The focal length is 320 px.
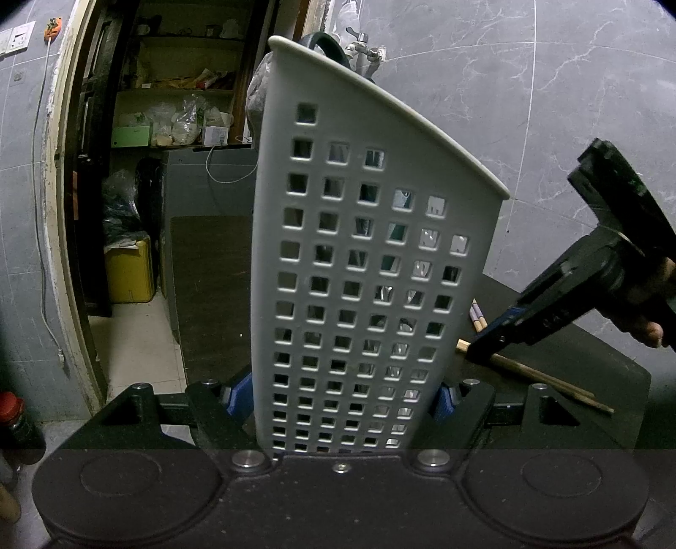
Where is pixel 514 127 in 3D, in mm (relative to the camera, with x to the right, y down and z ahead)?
(379, -326, 539)

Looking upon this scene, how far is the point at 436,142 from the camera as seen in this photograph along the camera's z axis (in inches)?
3.03

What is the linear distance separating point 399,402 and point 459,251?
0.057m

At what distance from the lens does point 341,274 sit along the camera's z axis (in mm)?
91

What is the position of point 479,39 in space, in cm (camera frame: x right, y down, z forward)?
(35.9, -60.0, 55.6)

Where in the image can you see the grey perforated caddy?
(363,270)

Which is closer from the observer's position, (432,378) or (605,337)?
(432,378)

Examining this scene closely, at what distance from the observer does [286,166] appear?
79 millimetres

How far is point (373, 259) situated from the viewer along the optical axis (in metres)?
0.090

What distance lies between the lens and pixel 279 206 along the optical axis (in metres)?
0.083

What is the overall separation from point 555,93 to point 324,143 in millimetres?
656

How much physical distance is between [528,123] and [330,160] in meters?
0.654

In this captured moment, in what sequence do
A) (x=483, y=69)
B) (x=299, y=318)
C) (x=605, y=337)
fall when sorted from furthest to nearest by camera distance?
(x=483, y=69) > (x=605, y=337) > (x=299, y=318)

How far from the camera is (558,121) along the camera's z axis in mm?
442

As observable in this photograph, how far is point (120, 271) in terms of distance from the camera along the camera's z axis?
1410 millimetres

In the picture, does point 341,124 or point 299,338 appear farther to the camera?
point 299,338

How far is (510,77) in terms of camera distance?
514 millimetres

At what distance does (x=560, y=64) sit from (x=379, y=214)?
676mm
